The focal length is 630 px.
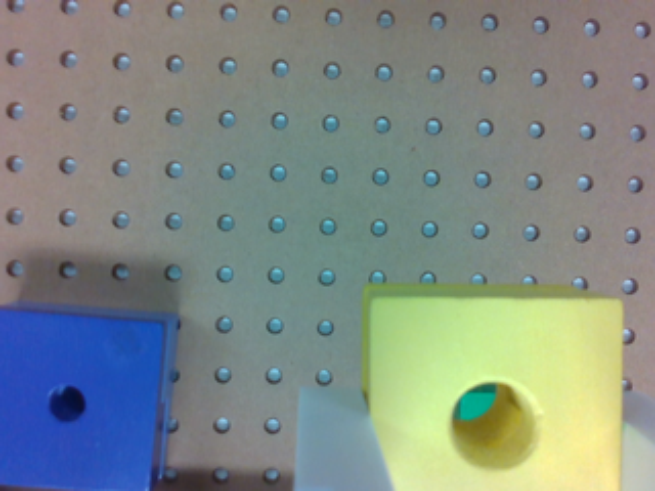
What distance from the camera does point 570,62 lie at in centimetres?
30.2

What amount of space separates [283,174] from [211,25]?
7.7 cm

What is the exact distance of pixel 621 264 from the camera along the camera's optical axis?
12.10 inches

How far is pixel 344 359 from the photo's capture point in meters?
0.305

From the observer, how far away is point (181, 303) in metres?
0.302

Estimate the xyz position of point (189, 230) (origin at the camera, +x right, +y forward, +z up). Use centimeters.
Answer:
(-6.7, 30.0, 0.7)

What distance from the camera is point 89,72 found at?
29.7cm

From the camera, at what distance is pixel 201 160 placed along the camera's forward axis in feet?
0.981

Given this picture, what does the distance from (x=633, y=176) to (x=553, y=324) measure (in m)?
0.218

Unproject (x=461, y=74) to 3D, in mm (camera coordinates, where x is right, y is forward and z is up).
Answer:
(63, 301, 81)

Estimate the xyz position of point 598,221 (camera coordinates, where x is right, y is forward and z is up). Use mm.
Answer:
(130, 306, 11)

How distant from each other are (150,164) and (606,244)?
0.730 feet

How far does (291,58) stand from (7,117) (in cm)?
13.6

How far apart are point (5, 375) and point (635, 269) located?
29.4 cm

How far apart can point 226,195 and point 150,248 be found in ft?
0.145

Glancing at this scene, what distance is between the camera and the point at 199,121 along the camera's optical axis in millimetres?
298

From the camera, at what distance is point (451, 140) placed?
0.302 m

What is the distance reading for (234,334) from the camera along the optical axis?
304 millimetres
